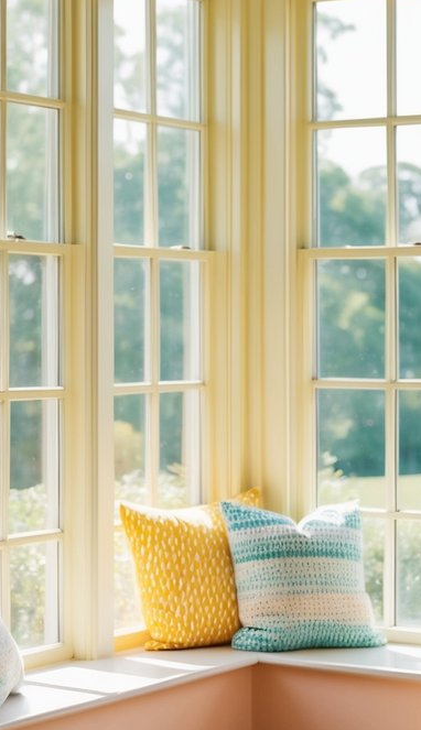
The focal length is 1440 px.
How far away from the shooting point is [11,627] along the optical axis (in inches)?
160

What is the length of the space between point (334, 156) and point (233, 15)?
57cm

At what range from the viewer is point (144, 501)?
4469mm

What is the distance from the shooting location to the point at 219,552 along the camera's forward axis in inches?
174

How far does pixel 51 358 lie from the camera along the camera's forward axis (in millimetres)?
4171

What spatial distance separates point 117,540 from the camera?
4.37 metres

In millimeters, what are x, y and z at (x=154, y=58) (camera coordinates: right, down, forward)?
(-174, -957, 4492)

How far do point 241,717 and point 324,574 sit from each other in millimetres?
488

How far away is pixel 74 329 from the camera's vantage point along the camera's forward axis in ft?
13.8

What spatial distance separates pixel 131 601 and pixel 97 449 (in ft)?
1.81

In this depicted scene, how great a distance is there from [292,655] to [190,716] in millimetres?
366

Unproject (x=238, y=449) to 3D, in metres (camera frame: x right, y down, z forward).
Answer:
(0.09, 0.28, 4.75)

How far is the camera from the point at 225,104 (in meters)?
4.71

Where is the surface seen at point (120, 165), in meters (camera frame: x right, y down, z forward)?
(-0.27, -0.61, 4.38)

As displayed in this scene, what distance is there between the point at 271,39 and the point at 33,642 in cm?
205

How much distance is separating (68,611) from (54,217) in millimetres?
1137

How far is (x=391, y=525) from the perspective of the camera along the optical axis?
14.8 ft

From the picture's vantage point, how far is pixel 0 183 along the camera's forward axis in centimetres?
399
